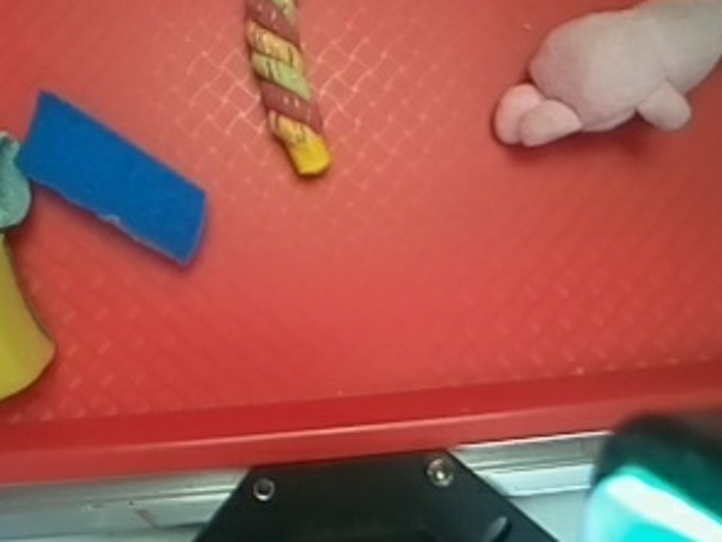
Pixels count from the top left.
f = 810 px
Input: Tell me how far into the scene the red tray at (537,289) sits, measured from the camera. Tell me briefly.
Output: Roughly 31.9 cm.
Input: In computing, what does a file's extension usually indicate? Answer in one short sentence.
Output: It usually indicates the file's type or format.
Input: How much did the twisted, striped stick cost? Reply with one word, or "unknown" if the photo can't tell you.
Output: Unknown
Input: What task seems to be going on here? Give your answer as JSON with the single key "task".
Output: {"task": "a robot or hand-held gripper picking up or sorting small objects on a tray"}
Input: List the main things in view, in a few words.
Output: Red tray, blue piece, twisted striped stick, pale plush-like toy, yellow object, teal object, black gripper parts
